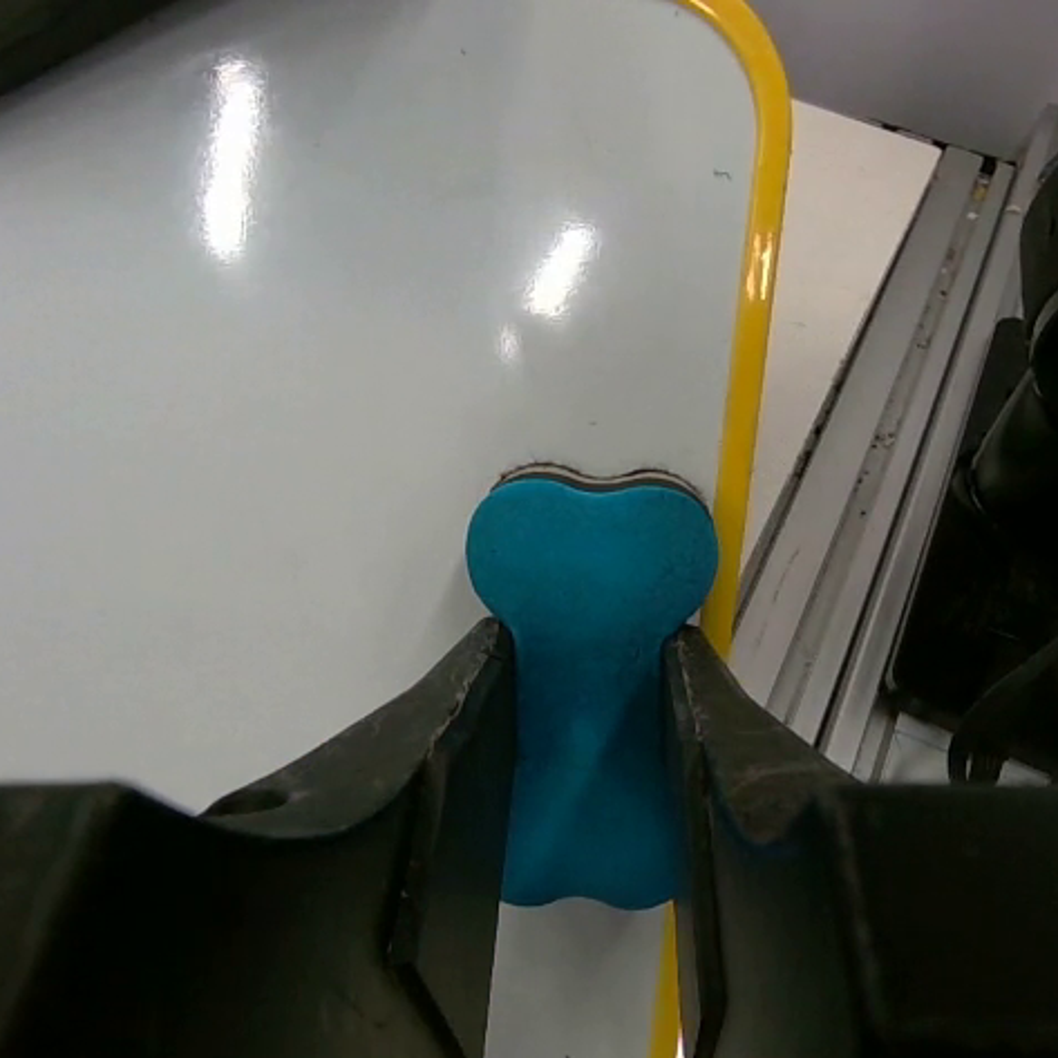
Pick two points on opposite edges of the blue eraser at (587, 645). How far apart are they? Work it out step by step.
Real size ~ 6.5 cm
Opposite edges: (578, 896), (594, 482)
Size in the image = sqrt((594 - 578)**2 + (896 - 482)**2) = 414 px
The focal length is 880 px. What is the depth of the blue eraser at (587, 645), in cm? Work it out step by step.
Depth = focal length * real size / size in the image = 880 * 6.5 / 414 = 13.8 cm
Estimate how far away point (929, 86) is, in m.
0.50
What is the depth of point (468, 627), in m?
0.15
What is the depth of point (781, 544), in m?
0.32
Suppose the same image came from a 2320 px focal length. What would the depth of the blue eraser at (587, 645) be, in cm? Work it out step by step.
Depth = focal length * real size / size in the image = 2320 * 6.5 / 414 = 36.4 cm
